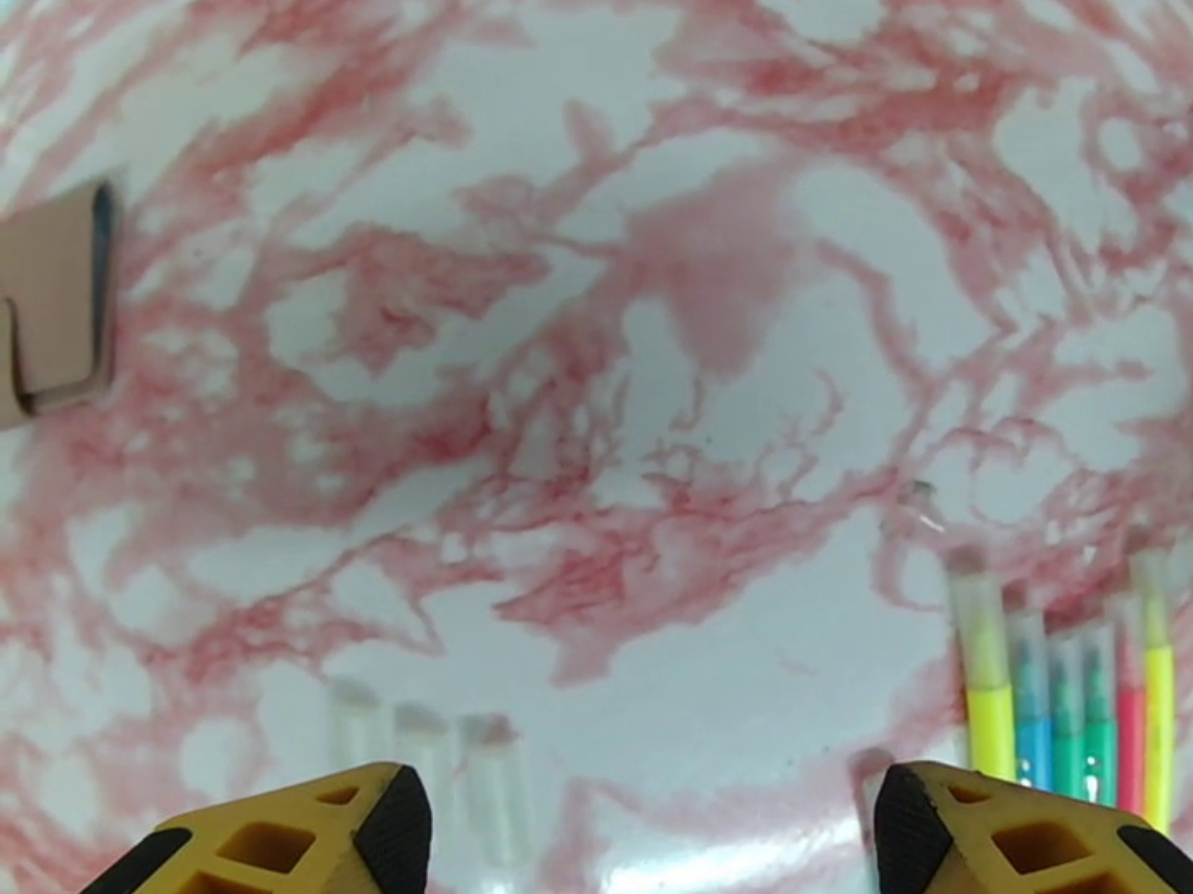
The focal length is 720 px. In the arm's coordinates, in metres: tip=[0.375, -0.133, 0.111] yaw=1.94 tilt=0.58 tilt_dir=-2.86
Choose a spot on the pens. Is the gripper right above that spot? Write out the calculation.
Pens: pixel (1061, 692)
Where the gripper would land: (638, 664)
Offset right in the image ≈ 0.138 m
Offset up in the image ≈ -0.019 m
Image right, in the arm's axes = (cos(yaw), sin(yaw)) = (cos(1.94), sin(1.94)) = (-0.361, 0.933)
Image up, in the arm's axes = (-sin(yaw), cos(yaw)) = (-0.933, -0.361)
Move = offset right × image right + offset up × image up = 0.138 × (-0.361, 0.933) + (-0.019) × (-0.933, -0.361) = (-0.032, 0.136) m
New position = tip + move = (0.375, -0.133) + (-0.032, 0.136) = (0.343, 0.003) m
Distance to move = √((-0.032)² + 0.136²) = 0.140 m
Lined up (within 0.02 m)? 0.140 ≥ 0.02, so no
